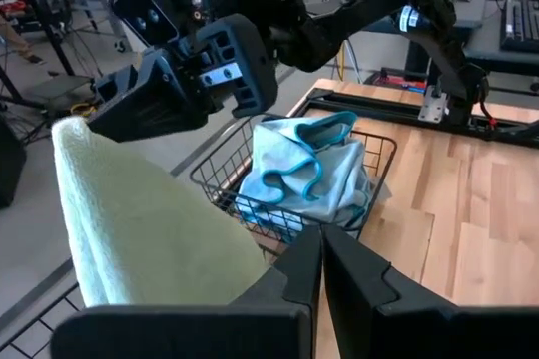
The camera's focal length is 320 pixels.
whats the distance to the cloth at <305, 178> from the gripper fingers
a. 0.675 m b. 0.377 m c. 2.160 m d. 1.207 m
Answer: b. 0.377 m
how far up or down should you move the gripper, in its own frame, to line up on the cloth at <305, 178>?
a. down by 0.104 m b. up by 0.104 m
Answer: a. down by 0.104 m
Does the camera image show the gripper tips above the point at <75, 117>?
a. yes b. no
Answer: b. no
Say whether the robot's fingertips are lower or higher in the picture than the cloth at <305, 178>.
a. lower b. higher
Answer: a. lower
